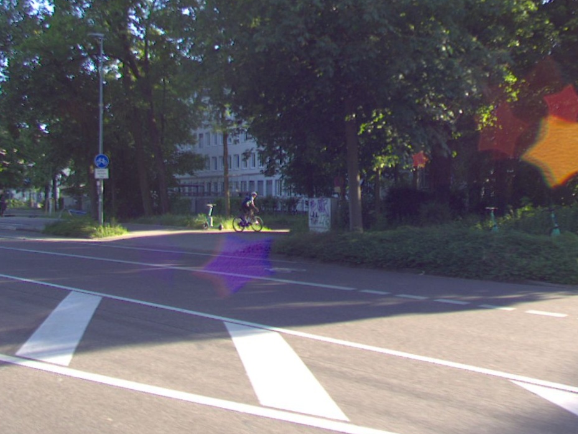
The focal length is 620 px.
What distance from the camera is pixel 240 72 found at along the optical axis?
12464mm

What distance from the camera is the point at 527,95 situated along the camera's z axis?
21468 millimetres

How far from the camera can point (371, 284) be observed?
438 inches

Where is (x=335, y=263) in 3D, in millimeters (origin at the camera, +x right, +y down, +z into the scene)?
(1108, 1074, 14765)

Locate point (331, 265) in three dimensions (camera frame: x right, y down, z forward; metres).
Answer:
(1.03, 1.12, 14.79)

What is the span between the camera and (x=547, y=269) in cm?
1128

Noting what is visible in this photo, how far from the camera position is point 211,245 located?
21867mm

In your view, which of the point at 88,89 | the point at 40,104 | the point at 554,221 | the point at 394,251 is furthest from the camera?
the point at 88,89

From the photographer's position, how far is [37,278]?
1169 cm

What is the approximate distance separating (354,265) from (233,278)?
341 cm

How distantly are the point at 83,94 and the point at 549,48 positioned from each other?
23541 mm

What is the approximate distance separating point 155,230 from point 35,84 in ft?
30.1

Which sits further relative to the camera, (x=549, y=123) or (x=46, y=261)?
(x=549, y=123)

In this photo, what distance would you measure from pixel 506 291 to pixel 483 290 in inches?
15.8

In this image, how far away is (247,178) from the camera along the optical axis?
73647 mm

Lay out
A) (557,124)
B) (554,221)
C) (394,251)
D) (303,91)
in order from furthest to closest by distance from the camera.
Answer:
1. (557,124)
2. (554,221)
3. (303,91)
4. (394,251)

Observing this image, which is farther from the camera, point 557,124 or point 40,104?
point 40,104

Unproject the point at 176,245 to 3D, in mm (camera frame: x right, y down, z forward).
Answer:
(-4074, 983, 22953)

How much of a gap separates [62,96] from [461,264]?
86.0ft

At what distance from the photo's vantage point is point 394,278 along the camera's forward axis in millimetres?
12180

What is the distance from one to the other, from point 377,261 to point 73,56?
2301 cm

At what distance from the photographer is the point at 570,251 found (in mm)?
11615
